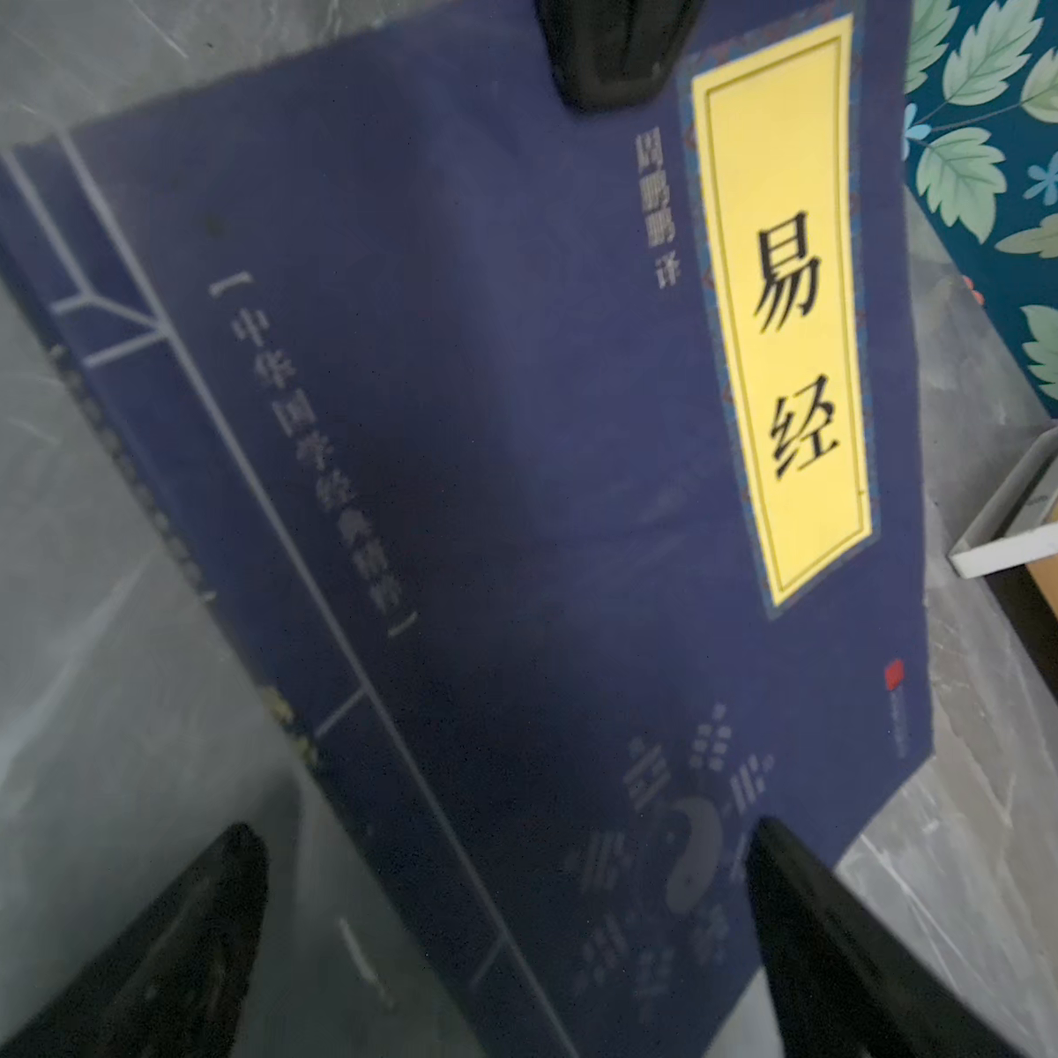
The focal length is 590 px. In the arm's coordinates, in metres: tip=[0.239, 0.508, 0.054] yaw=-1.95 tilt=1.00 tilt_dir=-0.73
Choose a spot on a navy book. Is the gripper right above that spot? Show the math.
Navy book: pixel (487, 365)
Going straight down, the gripper lands at: (491, 850)
Offset right in the picture ≈ -0.017 m
Offset up in the picture ≈ 0.061 m
Picture right, in the arm's axes = (cos(yaw), sin(yaw)) = (cos(-1.95), sin(-1.95)) = (-0.370, -0.929)
Picture up, in the arm's axes = (-sin(yaw), cos(yaw)) = (0.929, -0.370)
Move = offset right × picture right + offset up × picture up = -0.017 × (-0.370, -0.929) + 0.061 × (0.929, -0.370) = (0.063, -0.007) m
Target = tip + move = (0.239, 0.508) + (0.063, -0.007) = (0.302, 0.501) m
Length of the move = √(0.063² + (-0.007)²) = 0.063 m
Lined up (within 0.02 m)? 0.063 ≥ 0.02, so no
